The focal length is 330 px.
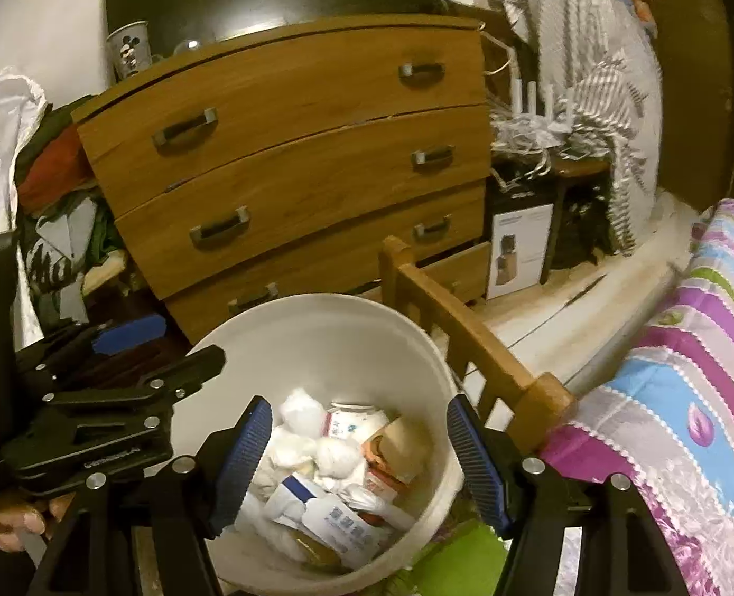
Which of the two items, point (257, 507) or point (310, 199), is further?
point (310, 199)

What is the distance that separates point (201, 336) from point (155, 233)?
10.07 inches

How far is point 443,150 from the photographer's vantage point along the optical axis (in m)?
0.624

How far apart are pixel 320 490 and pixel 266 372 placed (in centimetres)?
13.5

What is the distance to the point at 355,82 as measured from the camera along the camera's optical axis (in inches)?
18.91

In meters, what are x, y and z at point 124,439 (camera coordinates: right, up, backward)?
(-0.091, -0.051, -0.087)

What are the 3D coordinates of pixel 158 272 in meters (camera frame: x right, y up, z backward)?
(-0.372, 0.051, -0.497)

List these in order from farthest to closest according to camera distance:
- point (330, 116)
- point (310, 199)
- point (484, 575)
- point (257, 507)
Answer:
point (310, 199), point (330, 116), point (257, 507), point (484, 575)

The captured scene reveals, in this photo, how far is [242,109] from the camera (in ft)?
1.397

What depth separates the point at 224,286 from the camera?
1.944 ft

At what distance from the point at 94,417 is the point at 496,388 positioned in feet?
0.854

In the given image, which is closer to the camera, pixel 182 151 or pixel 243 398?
pixel 243 398

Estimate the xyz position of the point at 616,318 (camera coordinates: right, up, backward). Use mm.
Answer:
(846, -55, -859)

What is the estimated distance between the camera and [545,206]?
824 mm

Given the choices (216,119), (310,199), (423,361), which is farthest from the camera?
(310,199)

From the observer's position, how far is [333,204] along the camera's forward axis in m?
0.595

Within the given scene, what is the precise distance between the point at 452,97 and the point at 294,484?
71.8 cm

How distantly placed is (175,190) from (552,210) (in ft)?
3.135

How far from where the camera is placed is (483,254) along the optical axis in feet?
2.835

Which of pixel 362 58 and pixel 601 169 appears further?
pixel 601 169

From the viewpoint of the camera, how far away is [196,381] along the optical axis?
0.464 feet

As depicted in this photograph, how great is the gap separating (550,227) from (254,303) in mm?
865

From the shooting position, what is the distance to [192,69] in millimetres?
349
